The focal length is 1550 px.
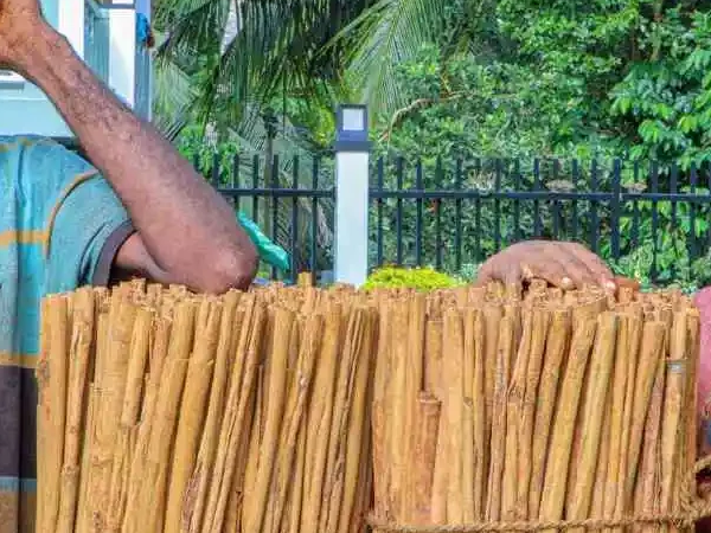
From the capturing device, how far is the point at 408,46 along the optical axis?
18015 mm

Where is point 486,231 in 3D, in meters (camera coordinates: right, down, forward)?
(1.24, -0.33, 14.73)

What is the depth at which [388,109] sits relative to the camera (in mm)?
17610

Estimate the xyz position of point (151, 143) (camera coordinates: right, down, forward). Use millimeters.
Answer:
(-328, -197, 2491)

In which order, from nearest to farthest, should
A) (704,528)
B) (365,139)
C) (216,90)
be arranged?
(704,528) < (365,139) < (216,90)

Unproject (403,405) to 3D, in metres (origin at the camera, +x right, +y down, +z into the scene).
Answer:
(0.05, 0.15, 1.72)

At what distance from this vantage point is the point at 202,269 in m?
2.44

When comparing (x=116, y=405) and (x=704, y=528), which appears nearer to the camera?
(x=116, y=405)

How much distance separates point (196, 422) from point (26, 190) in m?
0.96

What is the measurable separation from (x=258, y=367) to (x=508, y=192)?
1125cm

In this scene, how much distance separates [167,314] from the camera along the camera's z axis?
167 cm

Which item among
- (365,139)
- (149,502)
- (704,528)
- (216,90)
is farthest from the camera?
(216,90)

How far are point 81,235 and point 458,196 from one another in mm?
10145

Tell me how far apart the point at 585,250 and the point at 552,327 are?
692 millimetres

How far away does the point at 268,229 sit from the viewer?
1506 cm

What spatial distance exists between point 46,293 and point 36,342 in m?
0.09

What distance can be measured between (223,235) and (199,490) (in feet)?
2.80

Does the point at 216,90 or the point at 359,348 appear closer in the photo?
the point at 359,348

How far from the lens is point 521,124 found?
621 inches

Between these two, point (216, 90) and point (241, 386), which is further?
point (216, 90)

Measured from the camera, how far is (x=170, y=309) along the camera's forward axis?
1.67 m

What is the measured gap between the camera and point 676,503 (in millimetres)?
1783

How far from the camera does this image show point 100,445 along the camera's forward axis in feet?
5.49
